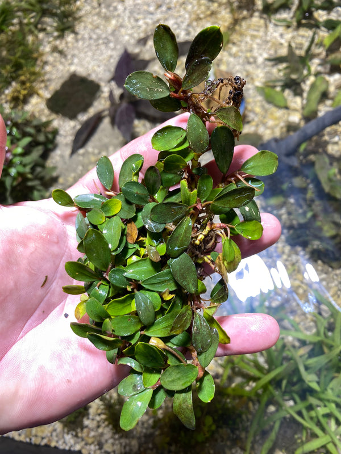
[INFO] range the oval leaf at 146,85 to the green leaf at 223,147 (cm): 4
[INFO] point-to-point distance the sunlit leaf at 166,47–the aquatic plant clump at 166,237 (cm): 8
[INFO] the sunlit leaf at 166,47 z-depth (cm): 20
[INFO] camera range to the aquatic plant clump (cm): 23
[INFO] closest to lens, the oval leaf at 146,85 or pixel 1,361: oval leaf at 146,85
[INFO] farther one between the green leaf at 223,147 and pixel 270,378: pixel 270,378
